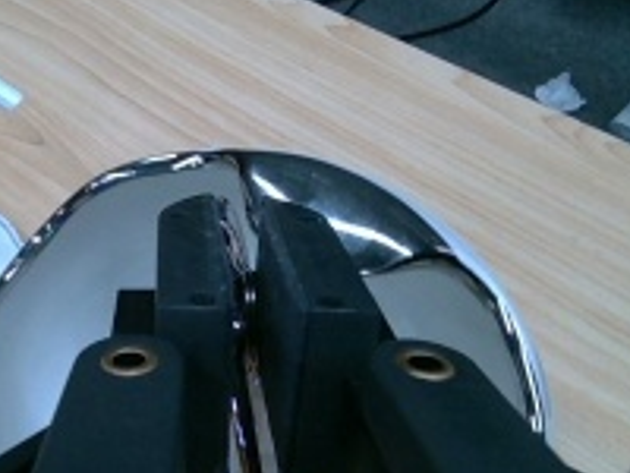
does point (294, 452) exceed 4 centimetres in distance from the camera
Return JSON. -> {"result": true}
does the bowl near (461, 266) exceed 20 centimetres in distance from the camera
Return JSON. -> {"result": false}
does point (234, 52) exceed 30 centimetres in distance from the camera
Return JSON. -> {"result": true}
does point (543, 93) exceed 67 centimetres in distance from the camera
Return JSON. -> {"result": true}
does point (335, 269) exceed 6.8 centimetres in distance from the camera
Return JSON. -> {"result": true}
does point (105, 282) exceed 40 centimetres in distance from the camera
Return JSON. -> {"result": false}
